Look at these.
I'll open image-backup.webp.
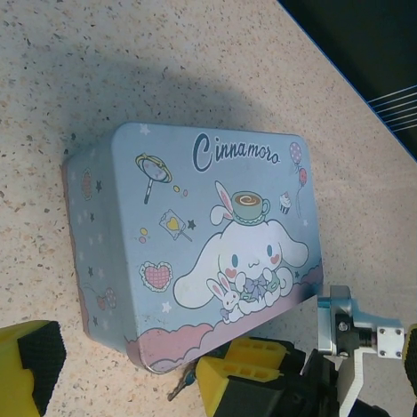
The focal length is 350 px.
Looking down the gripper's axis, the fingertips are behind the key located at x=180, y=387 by 10.7 centimeters.
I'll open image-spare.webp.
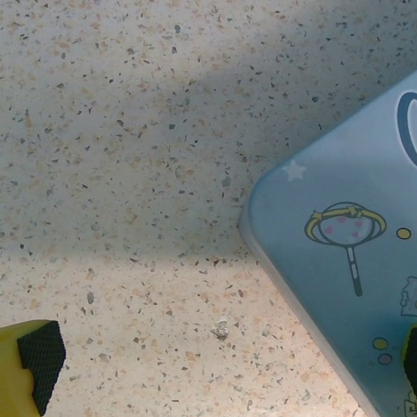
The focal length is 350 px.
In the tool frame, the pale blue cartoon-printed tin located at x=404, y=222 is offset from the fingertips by 5.1 centimeters right, 2.4 centimeters up and 2.3 centimeters forward.
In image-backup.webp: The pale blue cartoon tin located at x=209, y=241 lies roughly 11.1 centimeters from the fingertips.
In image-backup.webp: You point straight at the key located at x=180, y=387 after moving 3.9 centimeters left and 16.8 centimeters down.
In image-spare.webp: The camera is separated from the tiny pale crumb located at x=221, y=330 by 16.4 centimeters.
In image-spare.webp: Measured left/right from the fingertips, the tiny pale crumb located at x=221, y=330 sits 0.4 centimeters left.
